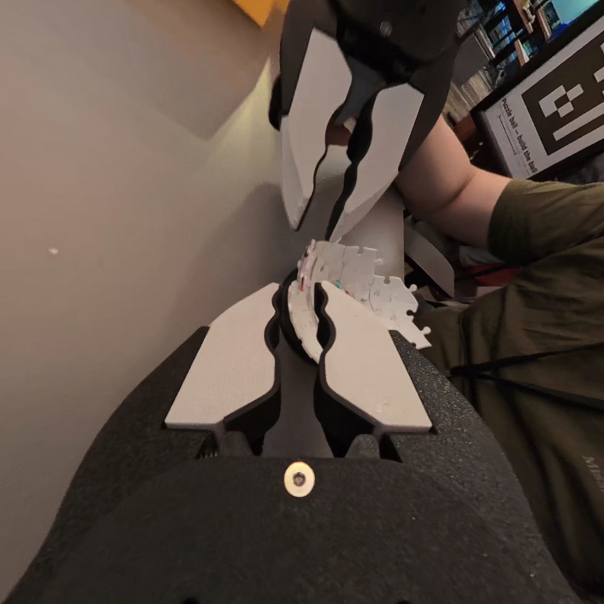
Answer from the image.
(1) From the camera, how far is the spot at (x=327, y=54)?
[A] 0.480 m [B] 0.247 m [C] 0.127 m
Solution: [C] 0.127 m
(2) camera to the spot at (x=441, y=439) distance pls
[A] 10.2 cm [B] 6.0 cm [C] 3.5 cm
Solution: [B] 6.0 cm
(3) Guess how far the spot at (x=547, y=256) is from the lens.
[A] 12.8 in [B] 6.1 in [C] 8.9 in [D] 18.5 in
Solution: [A] 12.8 in
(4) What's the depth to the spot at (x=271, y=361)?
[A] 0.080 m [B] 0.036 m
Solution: [A] 0.080 m
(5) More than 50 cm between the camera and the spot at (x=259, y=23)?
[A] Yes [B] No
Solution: [B] No
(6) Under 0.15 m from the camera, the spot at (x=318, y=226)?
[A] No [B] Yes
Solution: [A] No
